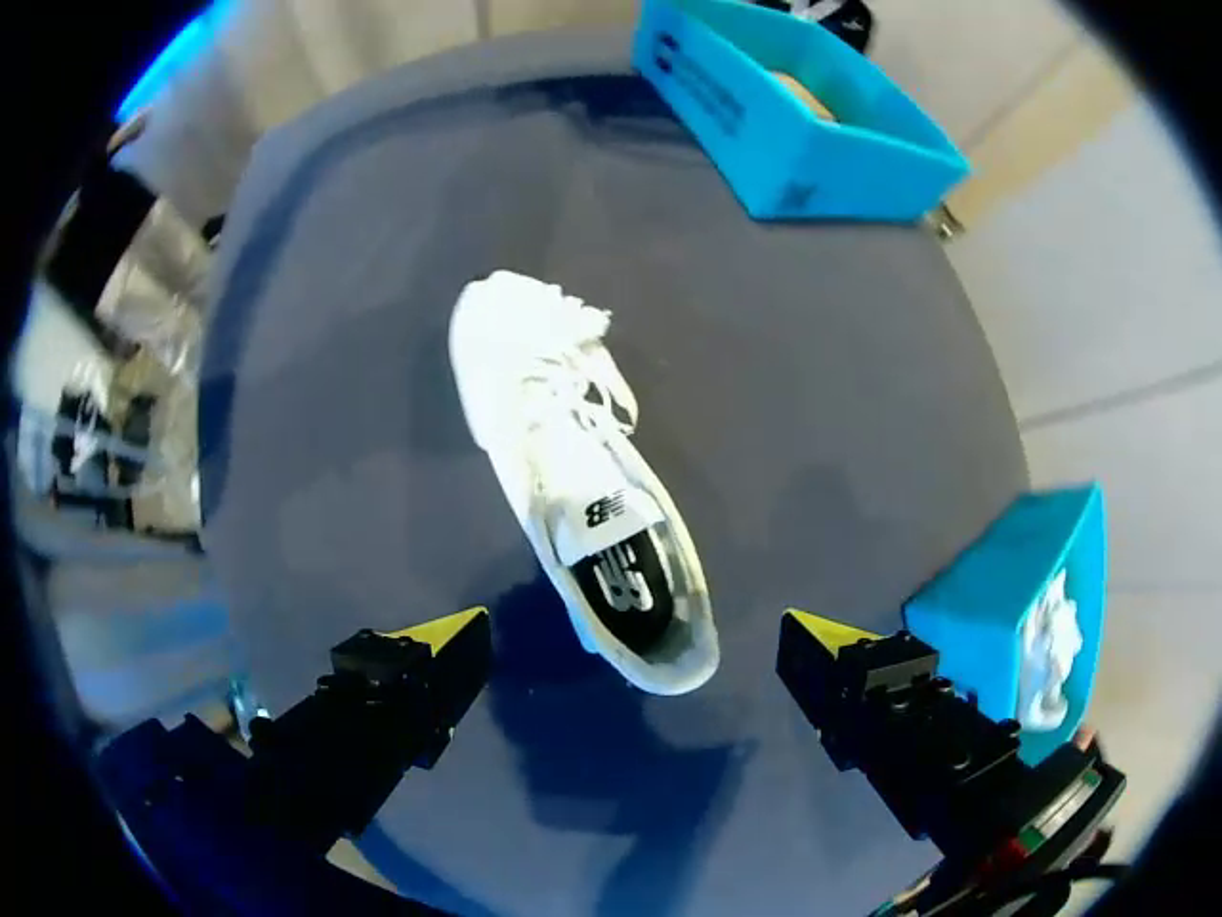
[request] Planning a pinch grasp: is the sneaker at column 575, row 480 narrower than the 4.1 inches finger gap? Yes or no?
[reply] yes
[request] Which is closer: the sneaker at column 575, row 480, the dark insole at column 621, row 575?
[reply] the sneaker
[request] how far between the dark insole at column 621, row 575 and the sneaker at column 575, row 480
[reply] approximately 8.7 centimetres
